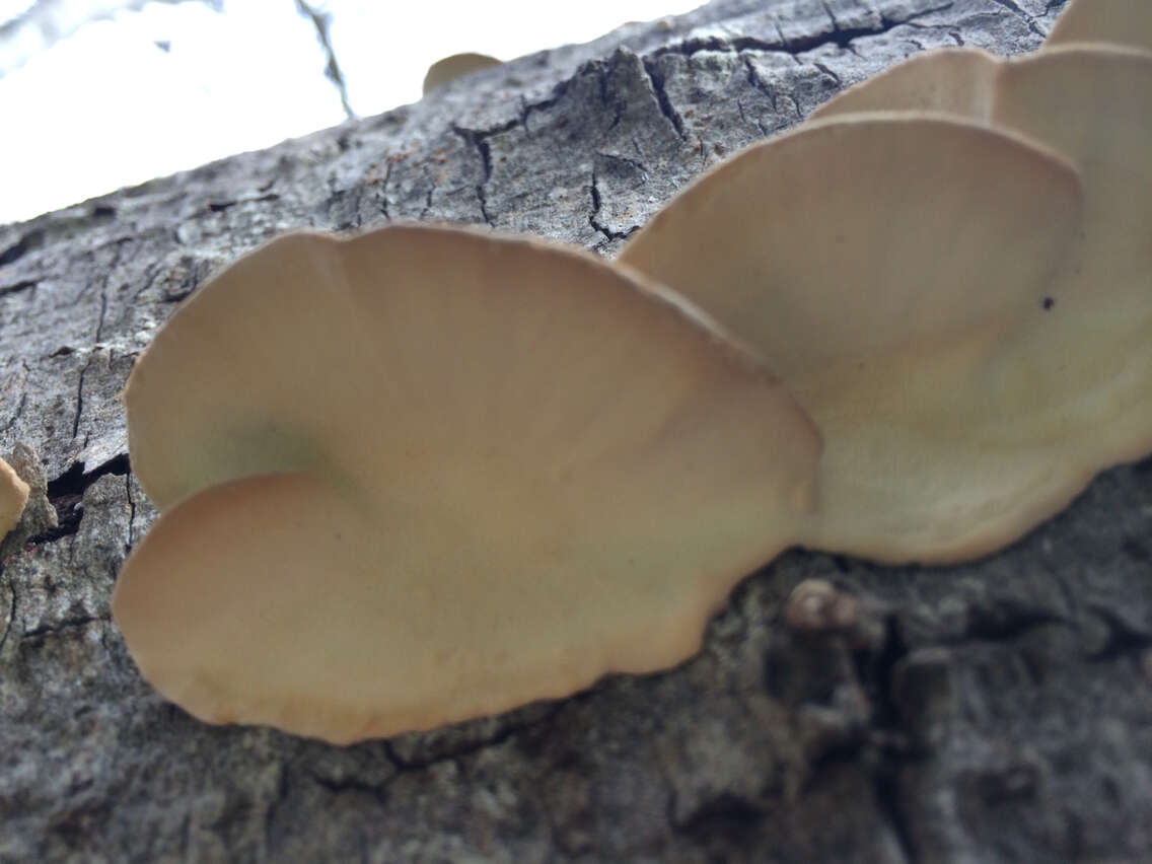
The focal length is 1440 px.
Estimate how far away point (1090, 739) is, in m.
0.115
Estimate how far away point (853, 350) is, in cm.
12.7
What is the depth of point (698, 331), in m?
0.115
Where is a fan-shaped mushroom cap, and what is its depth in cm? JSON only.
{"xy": [441, 481], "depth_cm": 12.4}
